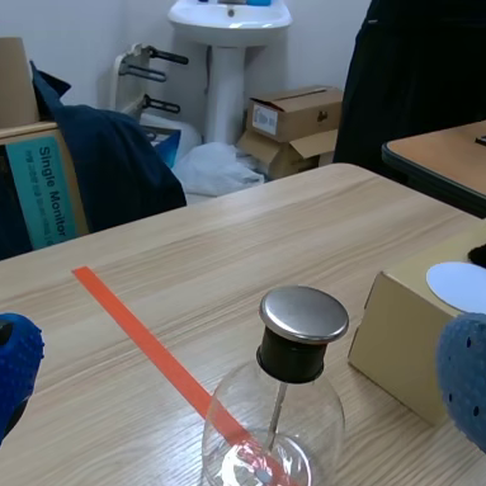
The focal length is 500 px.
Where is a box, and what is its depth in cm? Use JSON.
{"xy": [32, 155], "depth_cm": 61.0}
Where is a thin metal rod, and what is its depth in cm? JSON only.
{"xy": [282, 386], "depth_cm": 29.1}
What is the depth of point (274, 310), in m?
0.272
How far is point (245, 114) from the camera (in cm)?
253.8
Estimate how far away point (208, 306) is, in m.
0.519
